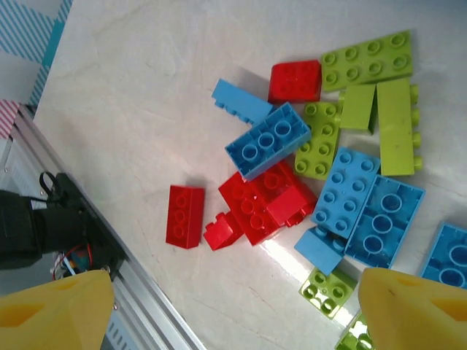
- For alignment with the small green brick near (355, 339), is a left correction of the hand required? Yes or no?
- no
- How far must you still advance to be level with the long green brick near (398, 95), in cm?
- roughly 12.5 cm
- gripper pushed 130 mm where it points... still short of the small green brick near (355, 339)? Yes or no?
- no
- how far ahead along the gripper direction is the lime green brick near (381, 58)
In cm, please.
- roughly 16.3 cm
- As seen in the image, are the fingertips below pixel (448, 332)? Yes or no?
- no
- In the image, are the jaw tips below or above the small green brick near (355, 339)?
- above
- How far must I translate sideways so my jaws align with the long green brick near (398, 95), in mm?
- right by 109 mm
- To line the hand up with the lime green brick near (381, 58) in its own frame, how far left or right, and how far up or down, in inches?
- right by 4.4 in and up by 2.3 in
